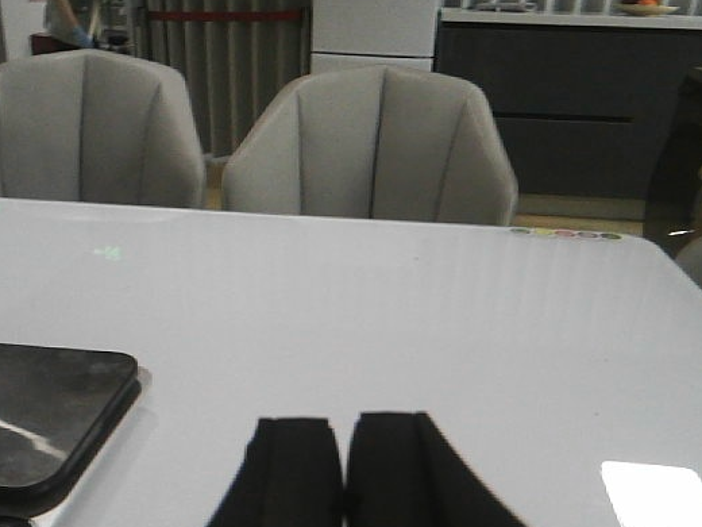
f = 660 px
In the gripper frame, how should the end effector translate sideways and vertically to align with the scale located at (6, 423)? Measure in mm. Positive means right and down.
[-195, 145]
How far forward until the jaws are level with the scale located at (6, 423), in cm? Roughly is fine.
24
